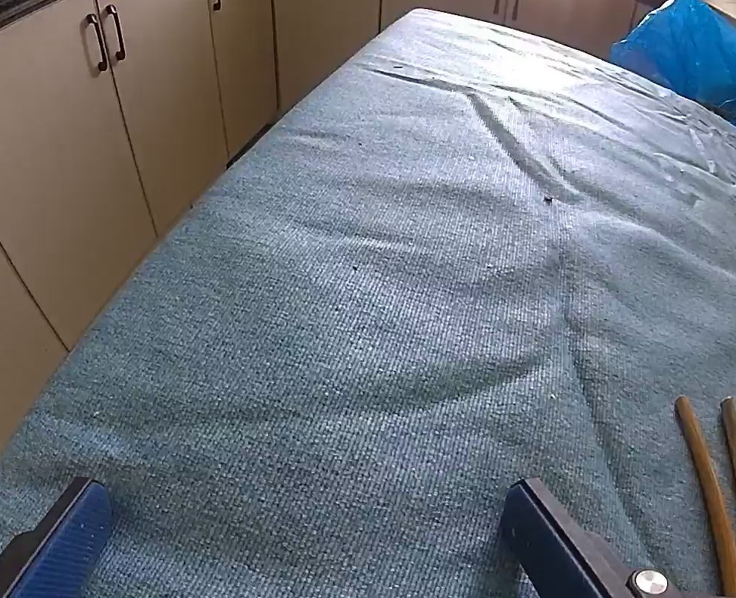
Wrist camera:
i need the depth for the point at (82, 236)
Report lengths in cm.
About 83.6 cm
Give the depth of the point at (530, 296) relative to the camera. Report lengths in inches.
About 6.3 in
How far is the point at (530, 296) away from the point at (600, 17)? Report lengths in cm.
About 135.1 cm
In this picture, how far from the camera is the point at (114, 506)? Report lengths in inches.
About 3.8 in
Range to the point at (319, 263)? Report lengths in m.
About 0.158 m
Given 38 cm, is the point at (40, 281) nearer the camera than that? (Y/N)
N
